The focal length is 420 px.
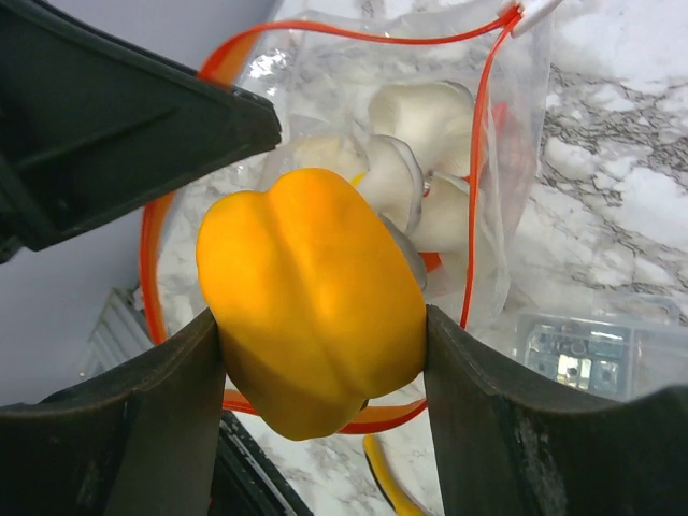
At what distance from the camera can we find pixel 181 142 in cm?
13.9

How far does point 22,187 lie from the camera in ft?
0.380

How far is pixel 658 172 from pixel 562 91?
90mm

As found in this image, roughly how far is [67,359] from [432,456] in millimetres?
555

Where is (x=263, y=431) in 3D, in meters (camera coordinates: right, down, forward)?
(-0.083, 0.171, 0.420)

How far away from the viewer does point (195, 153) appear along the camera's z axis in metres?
0.142

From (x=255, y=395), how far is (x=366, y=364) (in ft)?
0.111

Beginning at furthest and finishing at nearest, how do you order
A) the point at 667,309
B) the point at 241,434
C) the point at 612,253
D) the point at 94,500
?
the point at 241,434 > the point at 612,253 > the point at 667,309 > the point at 94,500

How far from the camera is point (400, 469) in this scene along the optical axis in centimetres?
33.9

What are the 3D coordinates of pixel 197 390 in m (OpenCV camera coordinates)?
(-0.036, 0.032, 0.102)

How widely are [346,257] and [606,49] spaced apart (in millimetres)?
301

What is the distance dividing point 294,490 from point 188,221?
1.105 feet

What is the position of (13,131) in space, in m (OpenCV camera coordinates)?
(-0.094, -0.036, 0.118)

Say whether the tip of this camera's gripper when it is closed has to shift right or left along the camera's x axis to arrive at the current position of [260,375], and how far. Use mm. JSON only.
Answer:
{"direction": "left", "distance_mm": 18}

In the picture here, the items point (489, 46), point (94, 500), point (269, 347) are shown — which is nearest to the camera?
point (94, 500)

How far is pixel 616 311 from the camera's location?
0.901ft

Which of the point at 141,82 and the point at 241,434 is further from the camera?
the point at 241,434

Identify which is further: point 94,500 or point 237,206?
point 237,206

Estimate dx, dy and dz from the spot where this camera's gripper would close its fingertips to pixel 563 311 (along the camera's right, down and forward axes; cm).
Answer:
(15.7, 1.6, 14.2)

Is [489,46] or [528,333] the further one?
[489,46]

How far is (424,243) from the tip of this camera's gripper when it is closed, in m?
0.129

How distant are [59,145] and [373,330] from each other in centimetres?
10.6

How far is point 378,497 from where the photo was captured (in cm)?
34.6

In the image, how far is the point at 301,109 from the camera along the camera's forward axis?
456mm

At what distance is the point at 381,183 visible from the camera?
0.829 ft

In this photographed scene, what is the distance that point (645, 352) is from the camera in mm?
258

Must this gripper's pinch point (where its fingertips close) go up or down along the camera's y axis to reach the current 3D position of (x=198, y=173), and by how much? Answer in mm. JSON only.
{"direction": "up", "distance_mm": 49}
